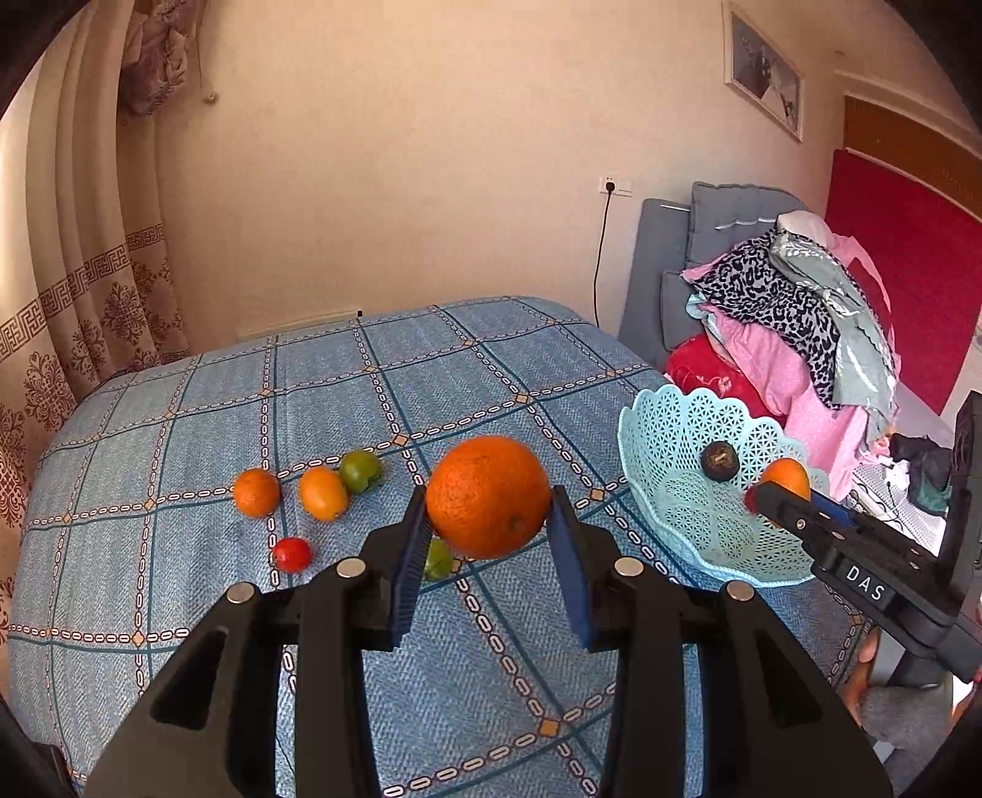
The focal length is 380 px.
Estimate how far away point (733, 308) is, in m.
1.15
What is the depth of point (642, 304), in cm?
147.7
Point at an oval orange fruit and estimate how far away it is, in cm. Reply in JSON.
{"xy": [323, 493], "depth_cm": 24.6}
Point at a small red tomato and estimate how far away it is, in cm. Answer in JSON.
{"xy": [292, 554], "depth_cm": 20.9}
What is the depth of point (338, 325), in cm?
50.9
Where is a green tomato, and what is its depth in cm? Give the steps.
Location: (361, 471)
Endpoints: (350, 451), (371, 488)
Size in the image = √((371 − 350)² + (488 − 451)²) = 43 px
True size ≈ 3.2 cm
Distance = focal length × true size ÷ size in the image = 380 × 3.2 ÷ 43 = 28.3 cm
